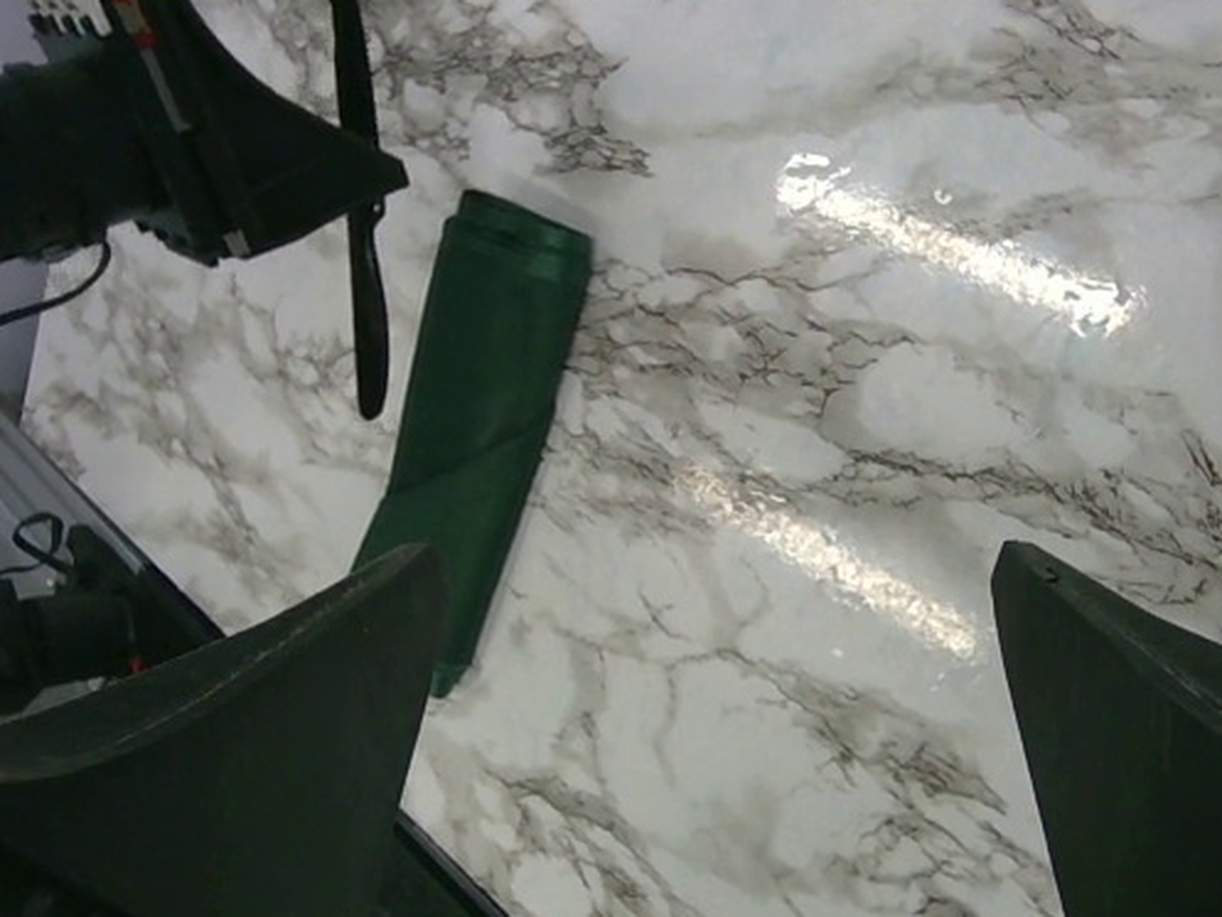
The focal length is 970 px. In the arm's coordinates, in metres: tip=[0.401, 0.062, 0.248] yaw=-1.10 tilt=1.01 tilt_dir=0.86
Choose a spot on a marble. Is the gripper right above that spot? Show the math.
Marble: pixel (989, 175)
Where the gripper would land: (1071, 508)
Error right in the image ~ -0.027 m
Error up in the image ~ 0.124 m
Image right, in the arm's axes = (cos(yaw), sin(yaw)) = (cos(-1.10), sin(-1.10)) = (0.454, -0.891)
Image up, in the arm's axes = (-sin(yaw), cos(yaw)) = (0.891, 0.454)
Move = error right * image right + error up * image up = -0.027 * (0.454, -0.891) + 0.124 * (0.891, 0.454) = (0.098, 0.080) m
New position = tip + move = (0.401, 0.062) + (0.098, 0.080) = (0.499, 0.142) m
Length of the move = sqrt(0.098**2 + 0.080**2) = 0.127 m
Lined up (within 0.02 m)? 0.127 >= 0.02, so no
